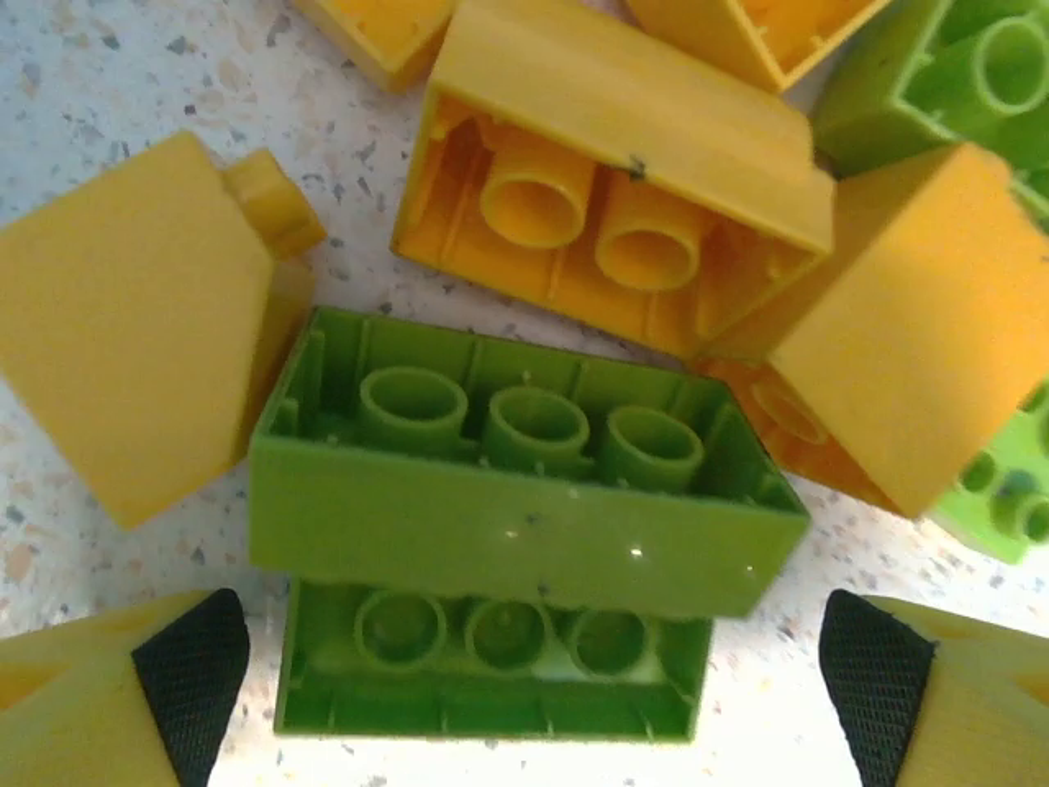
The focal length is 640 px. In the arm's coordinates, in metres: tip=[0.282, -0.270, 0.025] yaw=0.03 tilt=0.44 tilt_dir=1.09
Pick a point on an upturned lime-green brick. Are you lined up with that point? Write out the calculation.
Upturned lime-green brick: at (526, 492)
Going straight down, the gripper lands at: (533, 627)
Gap right in the picture ≈ -0.005 m
Gap up in the picture ≈ 0.025 m
Picture right, in the arm's axes = (cos(yaw), sin(yaw)) = (cos(0.03), sin(0.03)) = (1.000, 0.030)
Picture up, in the arm's axes = (-sin(yaw), cos(yaw)) = (-0.030, 1.000)
Move = gap right × picture right + gap up × picture up = -0.005 × (1.000, 0.030) + 0.025 × (-0.030, 1.000) = (-0.006, 0.025) m
New position = tip + move = (0.282, -0.270) + (-0.006, 0.025) = (0.276, -0.245) m
Distance to move = √((-0.006)² + 0.025²) = 0.026 m
Lined up (within 0.02 m)? 0.026 ≥ 0.02, so no
